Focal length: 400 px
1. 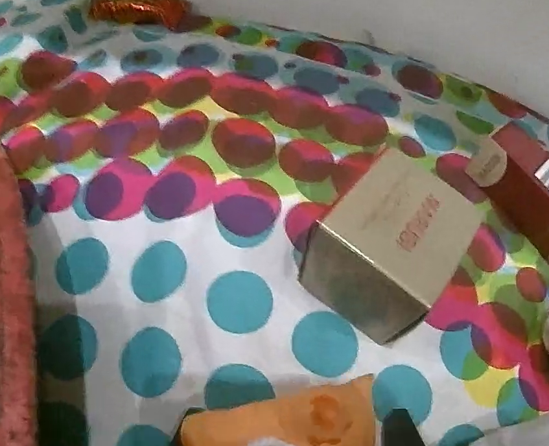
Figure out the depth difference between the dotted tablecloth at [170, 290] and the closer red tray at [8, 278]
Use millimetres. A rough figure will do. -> approx. 41 mm
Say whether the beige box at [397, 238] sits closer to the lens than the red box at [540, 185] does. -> yes
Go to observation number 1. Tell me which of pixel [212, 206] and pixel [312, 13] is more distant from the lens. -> pixel [312, 13]
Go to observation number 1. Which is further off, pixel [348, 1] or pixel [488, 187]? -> pixel [348, 1]
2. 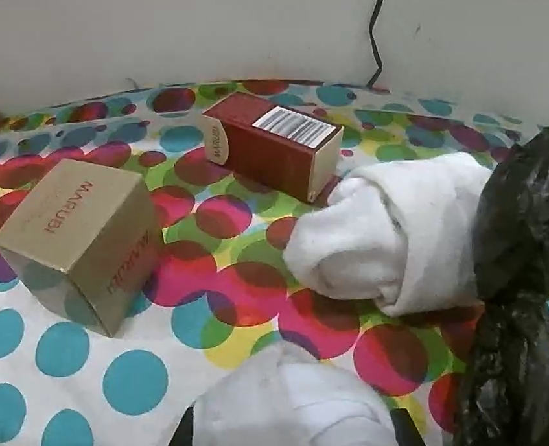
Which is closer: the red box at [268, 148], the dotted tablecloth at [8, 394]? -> the dotted tablecloth
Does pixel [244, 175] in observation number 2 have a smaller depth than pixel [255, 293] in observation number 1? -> no
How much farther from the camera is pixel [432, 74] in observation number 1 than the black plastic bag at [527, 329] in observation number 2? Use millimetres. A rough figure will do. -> 130 mm
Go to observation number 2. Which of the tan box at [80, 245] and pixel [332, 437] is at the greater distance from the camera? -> the tan box at [80, 245]
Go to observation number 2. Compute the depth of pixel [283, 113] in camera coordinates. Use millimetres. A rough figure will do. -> approx. 188 mm
